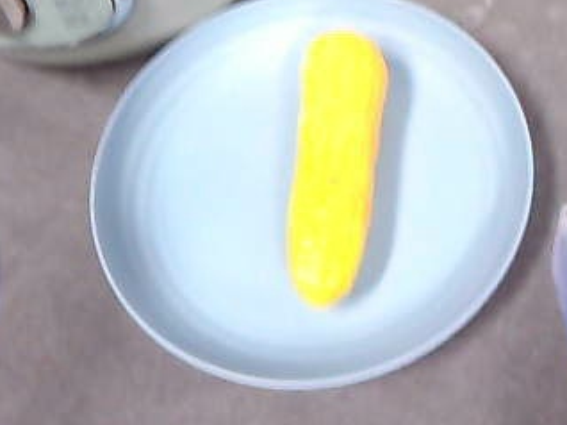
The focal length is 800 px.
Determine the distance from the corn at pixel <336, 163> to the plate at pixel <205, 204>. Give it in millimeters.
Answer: approx. 72mm
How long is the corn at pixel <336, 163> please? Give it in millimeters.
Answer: approx. 128mm
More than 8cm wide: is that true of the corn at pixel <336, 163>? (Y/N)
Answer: N
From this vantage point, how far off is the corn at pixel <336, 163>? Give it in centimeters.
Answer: approx. 34.7cm
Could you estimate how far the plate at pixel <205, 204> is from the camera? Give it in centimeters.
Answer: approx. 38.0cm
